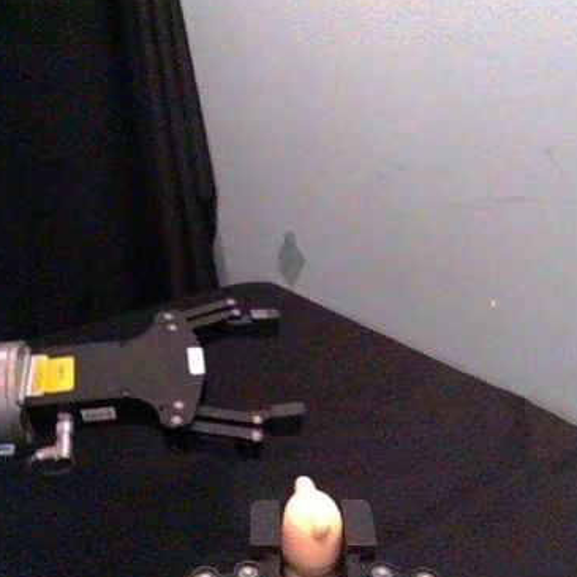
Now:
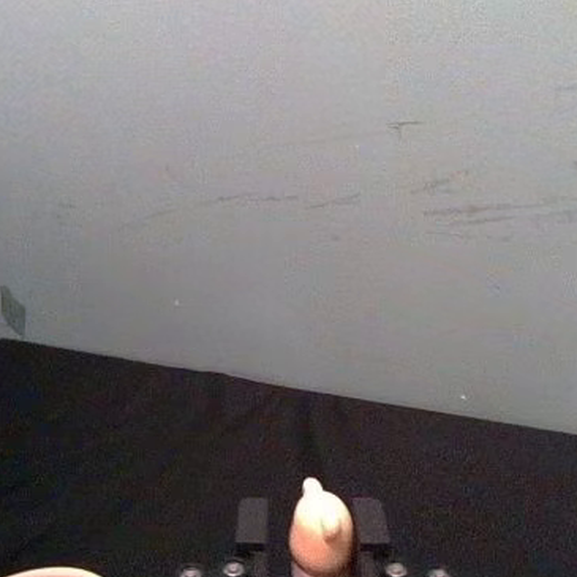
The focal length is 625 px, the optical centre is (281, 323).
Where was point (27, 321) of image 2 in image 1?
[302, 273]
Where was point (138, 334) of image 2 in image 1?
[428, 321]
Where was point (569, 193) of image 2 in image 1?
out of view
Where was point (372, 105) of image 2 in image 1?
out of view
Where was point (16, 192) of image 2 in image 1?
[341, 139]
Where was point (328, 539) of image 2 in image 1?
moved
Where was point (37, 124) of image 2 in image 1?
[394, 71]
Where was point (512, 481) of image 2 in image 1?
out of view
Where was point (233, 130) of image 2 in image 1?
out of view
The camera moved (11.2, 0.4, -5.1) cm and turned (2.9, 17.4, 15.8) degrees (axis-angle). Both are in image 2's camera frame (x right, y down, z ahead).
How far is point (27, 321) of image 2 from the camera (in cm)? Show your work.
In image 1: (302, 273)
Lens distortion: small
Without the rotation = (302, 273) rotated by (-2.9, -17.4, -15.8) degrees = (100, 326)
Shift in x = 100 − 27 = 73 px
Pixels from centre = 100 − 281 = -181 px
Depth = (focal length × move right − pixels from centre × move ahead) ÷ shift = (625 × 11.2 − (-181) × (-5.1)) ÷ 73 = (7000 − 923.1) ÷ 73 = 6076.9 ÷ 73 = 83.2 cm
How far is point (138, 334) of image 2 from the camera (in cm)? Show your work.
In image 1: (428, 321)
Lens distortion: small
Without the rotation = (428, 321) rotated by (-2.9, -17.4, -15.8) degrees = (236, 339)
Shift in x = 236 − 138 = 98 px
Pixels from centre = 236 − 281 = -45 px
Depth = (focal length × move right − pixels from centre × move ahead) ÷ shift = (625 × 11.2 − (-45) × (-5.1)) ÷ 98 = (7000 − 229.5) ÷ 98 = 6770.5 ÷ 98 = 69.1 cm
